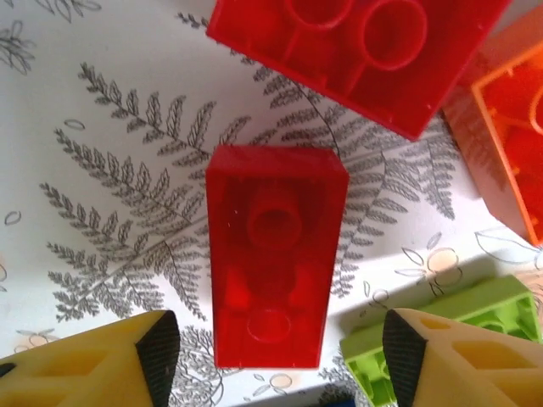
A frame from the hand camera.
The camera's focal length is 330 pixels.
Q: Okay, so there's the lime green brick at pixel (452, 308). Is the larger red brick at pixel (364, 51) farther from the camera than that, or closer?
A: Closer
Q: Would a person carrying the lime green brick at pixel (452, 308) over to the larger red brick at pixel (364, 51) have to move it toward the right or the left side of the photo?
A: Left
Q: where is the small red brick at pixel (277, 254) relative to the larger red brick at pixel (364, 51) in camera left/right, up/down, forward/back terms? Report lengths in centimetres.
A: Left by 1.6 cm; down by 4.2 cm; forward by 2.1 cm
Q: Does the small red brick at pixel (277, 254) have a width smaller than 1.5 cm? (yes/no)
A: No
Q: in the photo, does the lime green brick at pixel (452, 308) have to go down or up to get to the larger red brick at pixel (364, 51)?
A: Up
